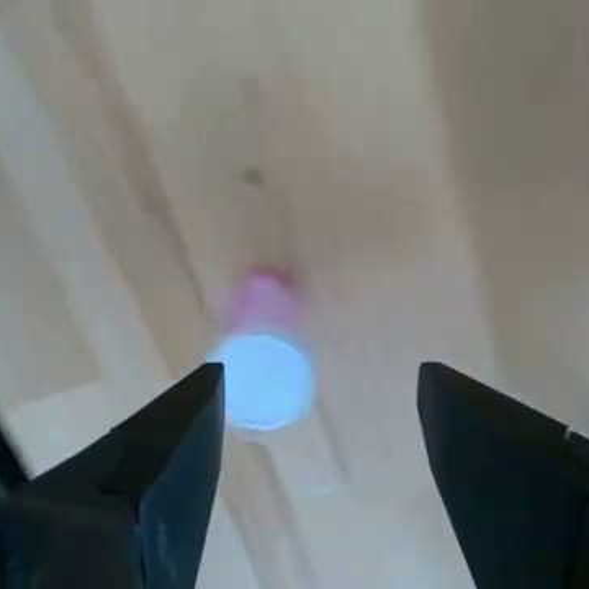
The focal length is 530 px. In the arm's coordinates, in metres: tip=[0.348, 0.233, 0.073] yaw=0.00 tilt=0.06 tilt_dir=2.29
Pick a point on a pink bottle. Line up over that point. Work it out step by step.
Pink bottle: pixel (264, 368)
Where the gripper would land: (323, 276)
Error right in the picture ≈ -0.016 m
Error up in the picture ≈ -0.007 m
Picture right, in the arm's axes = (cos(yaw), sin(yaw)) = (cos(0.00), sin(0.00)) = (1.000, 0.000)
Picture up, in the arm's axes = (-sin(yaw), cos(yaw)) = (0.000, 1.000)
Move = error right · picture right + error up · picture up = -0.016 · (1.000, 0.000) + (-0.007) · (0.000, 1.000) = (-0.016, -0.007) m
Goal = tip + move = (0.348, 0.233) + (-0.016, -0.007) = (0.332, 0.226) m
Distance to move = √((-0.016)² + (-0.007)²) = 0.017 m
Already lined up (within 0.02 m)? 0.017 < 0.02, so yes
